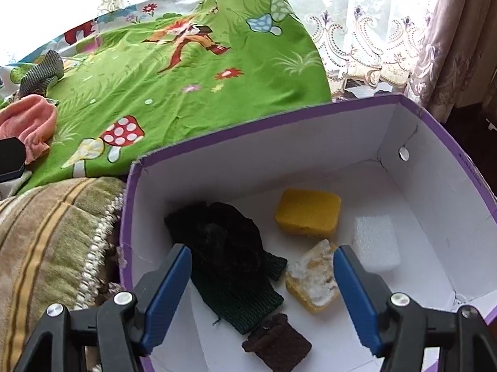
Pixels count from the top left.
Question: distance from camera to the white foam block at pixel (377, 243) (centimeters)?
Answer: Somewhere near 24.8 centimeters.

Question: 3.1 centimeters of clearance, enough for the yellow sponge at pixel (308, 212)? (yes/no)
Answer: no

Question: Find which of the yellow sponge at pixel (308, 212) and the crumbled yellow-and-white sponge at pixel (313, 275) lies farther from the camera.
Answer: The more distant is the yellow sponge.

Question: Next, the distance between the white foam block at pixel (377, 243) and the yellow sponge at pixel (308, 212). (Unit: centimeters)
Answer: 8.3 centimeters

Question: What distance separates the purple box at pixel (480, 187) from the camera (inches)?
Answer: It's about 7.0 inches away.

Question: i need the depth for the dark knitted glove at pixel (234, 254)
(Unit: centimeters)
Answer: Approximately 23.6 centimeters.

